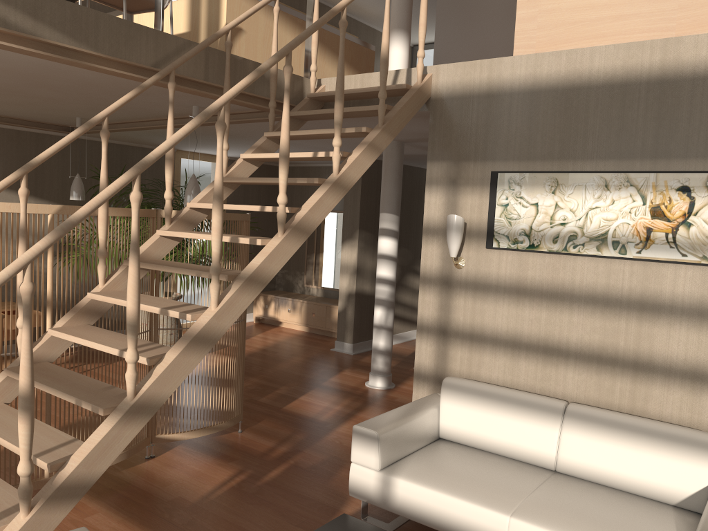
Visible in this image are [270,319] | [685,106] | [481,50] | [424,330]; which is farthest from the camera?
[270,319]

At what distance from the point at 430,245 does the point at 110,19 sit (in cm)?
236

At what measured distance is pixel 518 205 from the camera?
149 inches

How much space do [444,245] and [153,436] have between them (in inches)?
90.9

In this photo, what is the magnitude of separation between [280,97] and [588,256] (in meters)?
2.43

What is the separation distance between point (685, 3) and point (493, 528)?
9.70 ft

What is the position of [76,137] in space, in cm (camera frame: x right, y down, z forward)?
(-143, -66, 316)

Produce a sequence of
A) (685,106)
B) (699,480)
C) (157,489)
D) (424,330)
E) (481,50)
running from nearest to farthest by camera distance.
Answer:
(699,480) → (685,106) → (157,489) → (424,330) → (481,50)

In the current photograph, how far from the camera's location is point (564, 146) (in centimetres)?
361

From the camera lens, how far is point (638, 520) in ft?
8.82

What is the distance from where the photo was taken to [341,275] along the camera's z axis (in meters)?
7.51

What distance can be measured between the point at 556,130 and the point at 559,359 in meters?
1.37

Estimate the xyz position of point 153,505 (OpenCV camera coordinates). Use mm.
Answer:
(-1116, 1339, 3417)

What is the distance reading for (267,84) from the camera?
14.3 feet

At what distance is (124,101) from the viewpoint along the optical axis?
336 centimetres

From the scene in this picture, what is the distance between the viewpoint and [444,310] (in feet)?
13.5

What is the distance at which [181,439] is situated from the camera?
4.13 metres

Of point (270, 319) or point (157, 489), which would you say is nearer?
point (157, 489)

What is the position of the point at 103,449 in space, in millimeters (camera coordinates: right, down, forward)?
(-977, 718, 2390)

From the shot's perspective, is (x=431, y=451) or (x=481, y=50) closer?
(x=431, y=451)

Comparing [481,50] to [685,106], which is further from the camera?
[481,50]

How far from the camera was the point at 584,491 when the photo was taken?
296cm

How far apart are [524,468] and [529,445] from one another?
13 centimetres
